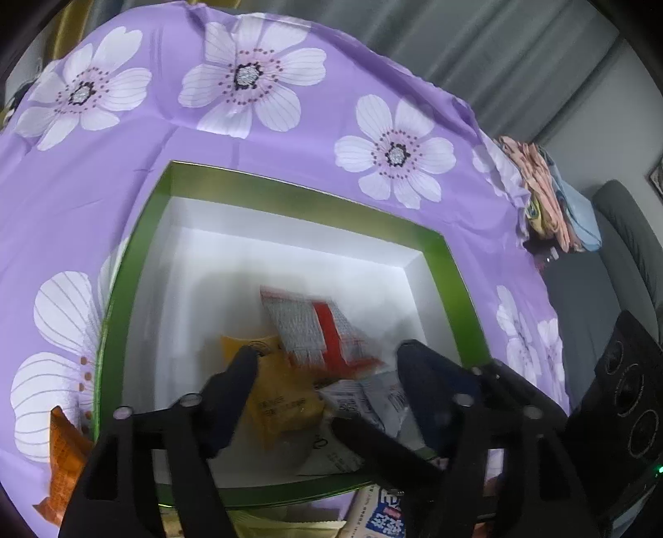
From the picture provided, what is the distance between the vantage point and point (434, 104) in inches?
13.99

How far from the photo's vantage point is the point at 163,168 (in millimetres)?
215

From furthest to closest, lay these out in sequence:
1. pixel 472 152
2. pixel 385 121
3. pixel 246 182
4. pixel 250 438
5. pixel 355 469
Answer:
pixel 472 152 → pixel 385 121 → pixel 246 182 → pixel 250 438 → pixel 355 469

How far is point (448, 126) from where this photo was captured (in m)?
0.40

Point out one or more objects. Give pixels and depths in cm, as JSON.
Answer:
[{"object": "green-rimmed box", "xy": [289, 198], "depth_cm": 19.3}]

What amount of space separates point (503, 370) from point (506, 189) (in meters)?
0.55

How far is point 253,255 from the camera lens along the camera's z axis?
21.8 centimetres

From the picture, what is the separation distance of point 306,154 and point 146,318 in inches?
13.42

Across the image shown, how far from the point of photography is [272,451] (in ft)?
0.46

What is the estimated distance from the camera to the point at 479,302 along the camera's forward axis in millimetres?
360

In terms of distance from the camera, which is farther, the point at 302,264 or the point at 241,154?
the point at 241,154

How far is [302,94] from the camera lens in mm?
321

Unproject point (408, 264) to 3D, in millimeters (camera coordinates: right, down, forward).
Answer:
(96, -22, 299)

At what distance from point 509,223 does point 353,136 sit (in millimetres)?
462

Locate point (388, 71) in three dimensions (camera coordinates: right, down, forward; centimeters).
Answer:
(9.7, -34.7, 30.4)

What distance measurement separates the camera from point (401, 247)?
0.884ft

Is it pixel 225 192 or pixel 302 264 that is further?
pixel 302 264

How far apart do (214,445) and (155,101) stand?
1.481ft
